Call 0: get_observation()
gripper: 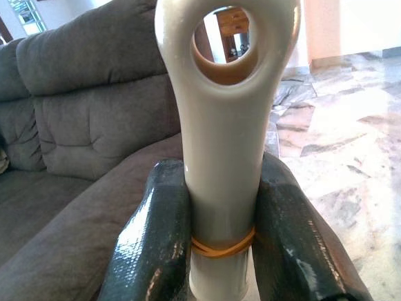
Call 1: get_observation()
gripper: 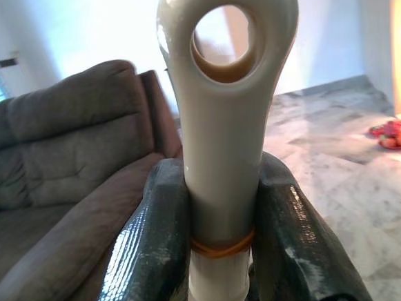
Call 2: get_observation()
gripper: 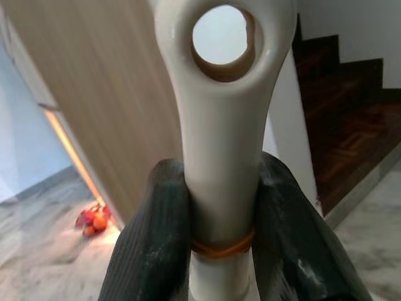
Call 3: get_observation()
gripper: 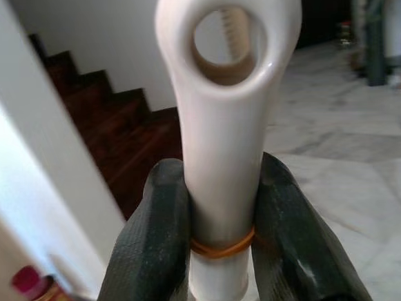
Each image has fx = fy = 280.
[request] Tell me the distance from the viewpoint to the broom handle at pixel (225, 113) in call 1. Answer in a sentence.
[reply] It's about 2.4 inches away.
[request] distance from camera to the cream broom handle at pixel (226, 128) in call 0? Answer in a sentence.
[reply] That's 2.4 inches.
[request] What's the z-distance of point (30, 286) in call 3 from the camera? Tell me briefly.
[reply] About 35.7 inches.
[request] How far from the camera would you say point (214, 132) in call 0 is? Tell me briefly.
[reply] 2.5 inches or so.
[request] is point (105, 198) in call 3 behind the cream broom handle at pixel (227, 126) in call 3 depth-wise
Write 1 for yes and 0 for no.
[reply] 1
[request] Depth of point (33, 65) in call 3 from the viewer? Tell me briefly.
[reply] Depth: 29.3 inches.
